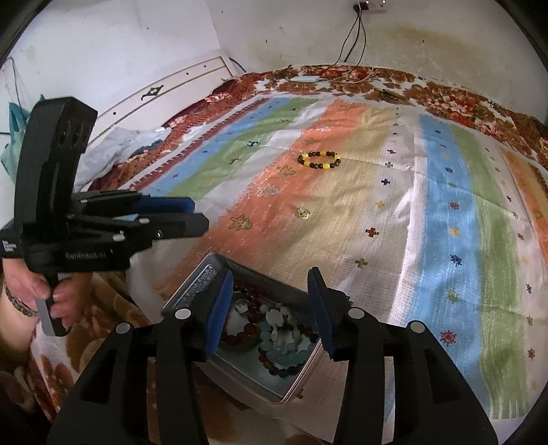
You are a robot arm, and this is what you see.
<question>Find which of the spot at (129, 242) and the spot at (176, 71) lies farther from the camera.</question>
<answer>The spot at (176, 71).</answer>
<question>Give the depth of the spot at (207, 166) relative to the camera.</question>
<answer>0.488 metres.</answer>
<question>Measure the spot at (127, 353) to the spot at (176, 71), straight line.</question>
<answer>1.330 metres.</answer>
<question>Give me the depth of the spot at (127, 353).</question>
<answer>0.048 metres.</answer>
<question>How far is the spot at (433, 177) from me, looking through this camera?</question>
<answer>0.319 metres.</answer>
<question>Depth ordering question: the spot at (159, 268) in front of the spot at (219, 199) relative to the camera? Reply YES or NO.</question>
<answer>YES.</answer>
